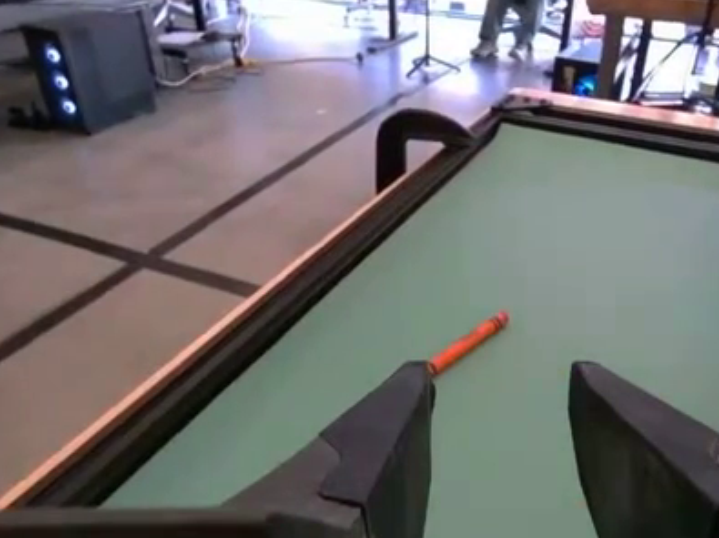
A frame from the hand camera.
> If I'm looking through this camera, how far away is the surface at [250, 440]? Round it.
Estimated at 0.3 m.
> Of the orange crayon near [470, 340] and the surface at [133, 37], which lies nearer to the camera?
That would be the orange crayon near [470, 340].
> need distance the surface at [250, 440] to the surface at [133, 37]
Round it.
That's roughly 3.3 m.
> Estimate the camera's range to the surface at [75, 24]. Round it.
About 2.9 m from the camera.
